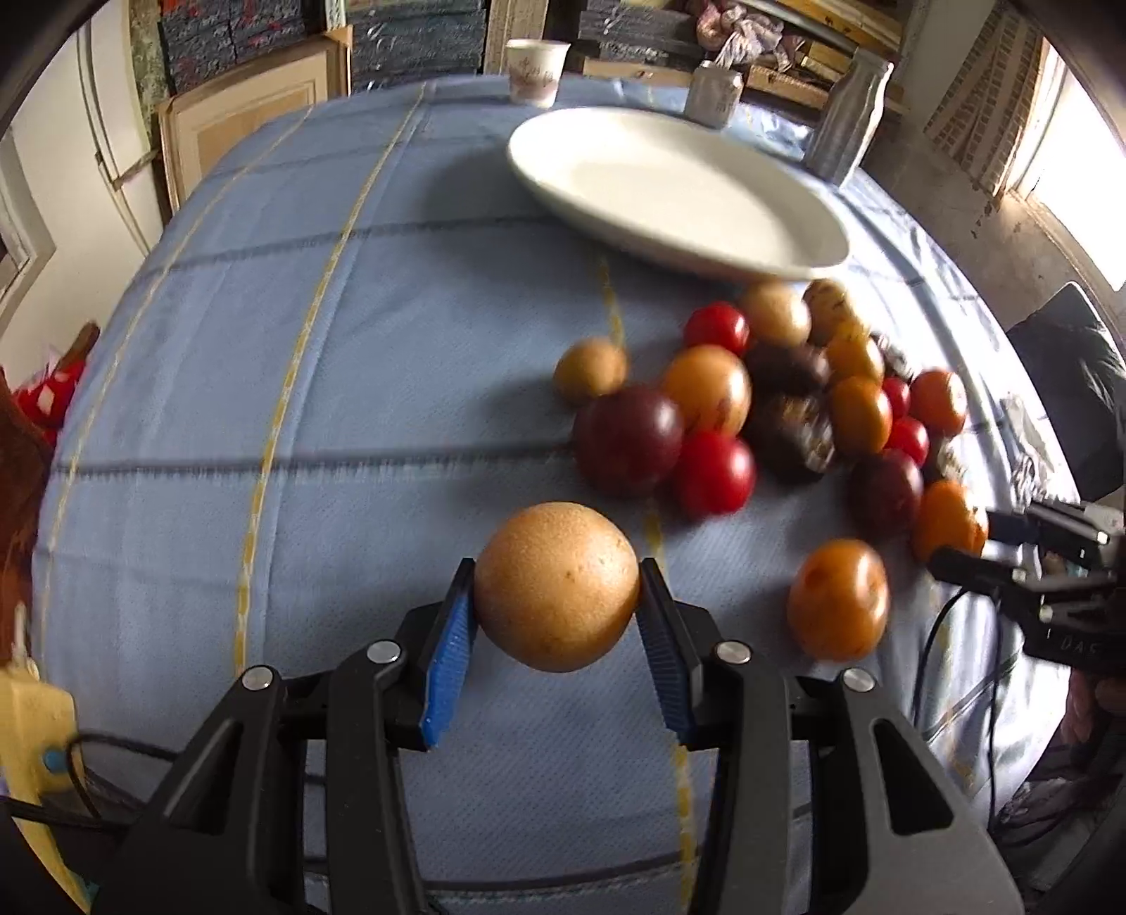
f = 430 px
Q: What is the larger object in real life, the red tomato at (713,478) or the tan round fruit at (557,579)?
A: the tan round fruit
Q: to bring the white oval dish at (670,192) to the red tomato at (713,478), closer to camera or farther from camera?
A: closer
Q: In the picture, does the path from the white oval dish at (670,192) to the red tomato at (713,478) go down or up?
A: down
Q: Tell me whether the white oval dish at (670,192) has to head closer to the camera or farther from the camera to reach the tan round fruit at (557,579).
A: closer
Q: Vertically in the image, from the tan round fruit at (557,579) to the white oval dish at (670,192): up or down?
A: up
